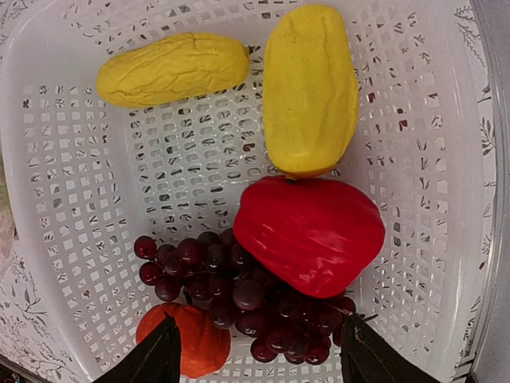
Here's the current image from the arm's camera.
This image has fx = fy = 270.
Query: How far must the end effector move forward until its tips are level with the white basket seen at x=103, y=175?
1: 8.0 cm
2: 12.4 cm
Result: 2
Query: If I wanted my jaws lined up with the white basket, how far would I slide sideways?
1: 12.6 cm left
2: 12.6 cm right
Result: 1
